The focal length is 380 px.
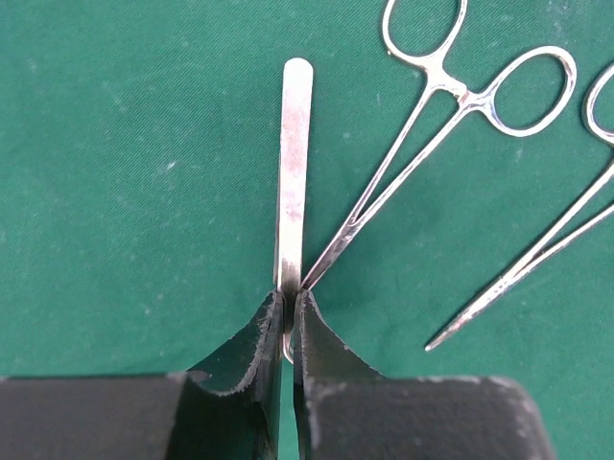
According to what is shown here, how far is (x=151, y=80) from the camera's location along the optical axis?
0.423 feet

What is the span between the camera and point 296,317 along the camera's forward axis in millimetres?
111

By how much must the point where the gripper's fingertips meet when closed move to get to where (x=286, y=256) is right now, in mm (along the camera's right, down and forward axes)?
(-2, -16, -5)

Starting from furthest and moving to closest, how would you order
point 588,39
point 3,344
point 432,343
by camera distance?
point 3,344
point 432,343
point 588,39

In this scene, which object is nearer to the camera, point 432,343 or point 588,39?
point 588,39

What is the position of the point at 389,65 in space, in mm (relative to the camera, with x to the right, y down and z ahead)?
(25, -54, 121)

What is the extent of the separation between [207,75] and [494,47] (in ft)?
0.308

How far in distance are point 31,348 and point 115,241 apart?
0.081m

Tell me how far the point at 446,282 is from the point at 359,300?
3.5 centimetres

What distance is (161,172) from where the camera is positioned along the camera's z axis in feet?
0.462

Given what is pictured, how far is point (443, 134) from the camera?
127mm

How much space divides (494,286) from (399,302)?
3.7 centimetres

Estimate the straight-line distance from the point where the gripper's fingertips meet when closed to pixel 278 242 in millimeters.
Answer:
22

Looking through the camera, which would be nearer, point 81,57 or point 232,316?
point 81,57

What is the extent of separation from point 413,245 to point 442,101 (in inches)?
2.06

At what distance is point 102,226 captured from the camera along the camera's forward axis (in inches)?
5.94

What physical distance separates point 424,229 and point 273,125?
0.067m

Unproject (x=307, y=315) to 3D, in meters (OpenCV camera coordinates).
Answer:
(-0.002, 0.025, 0.111)

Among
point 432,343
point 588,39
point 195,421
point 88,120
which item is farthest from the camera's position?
point 432,343

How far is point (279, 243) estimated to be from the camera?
0.464ft

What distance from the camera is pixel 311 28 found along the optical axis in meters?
0.119

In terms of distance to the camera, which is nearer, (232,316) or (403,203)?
(403,203)

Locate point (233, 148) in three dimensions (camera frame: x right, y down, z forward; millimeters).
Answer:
(-29, -31, 135)

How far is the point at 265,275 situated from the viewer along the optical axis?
15.3cm

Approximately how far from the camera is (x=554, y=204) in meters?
0.132

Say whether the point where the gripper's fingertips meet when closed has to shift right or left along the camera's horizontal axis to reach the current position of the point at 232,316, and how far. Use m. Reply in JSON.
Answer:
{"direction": "left", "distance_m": 0.027}

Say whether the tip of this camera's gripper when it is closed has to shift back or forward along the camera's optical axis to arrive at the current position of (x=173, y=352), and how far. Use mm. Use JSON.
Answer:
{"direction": "forward", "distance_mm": 23}
